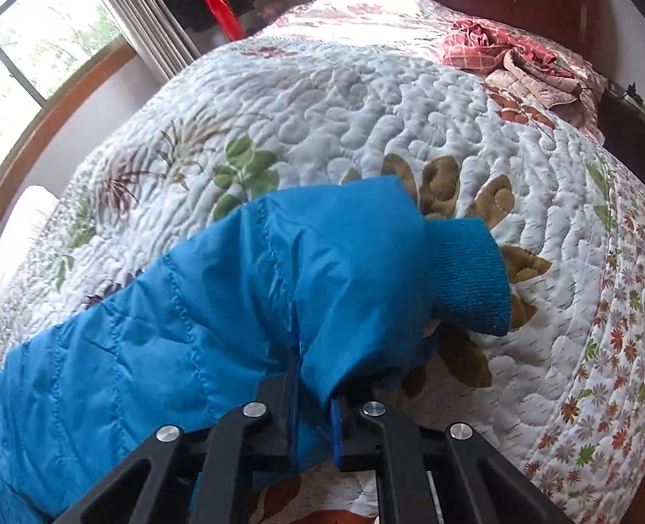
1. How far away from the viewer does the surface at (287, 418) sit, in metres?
0.071
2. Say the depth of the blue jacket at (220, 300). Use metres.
0.121
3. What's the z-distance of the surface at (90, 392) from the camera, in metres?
0.115
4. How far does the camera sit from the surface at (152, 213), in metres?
0.194
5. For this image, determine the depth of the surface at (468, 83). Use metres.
0.203
